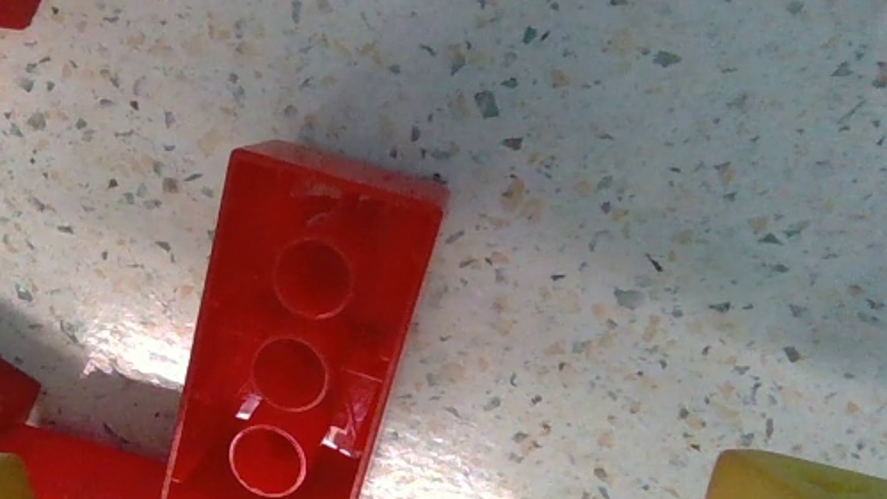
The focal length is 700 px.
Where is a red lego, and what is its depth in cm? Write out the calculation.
Pixel: (324, 237)
Edges: (198, 327), (391, 382)
Size in the image = √((391 − 198)² + (382 − 327)²) = 201 px
True size ≈ 3.1 cm
Depth = focal length × true size / size in the image = 700 × 3.1 / 201 = 10.8 cm
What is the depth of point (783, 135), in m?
0.11
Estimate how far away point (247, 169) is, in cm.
10.1
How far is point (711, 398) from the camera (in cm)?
11.7
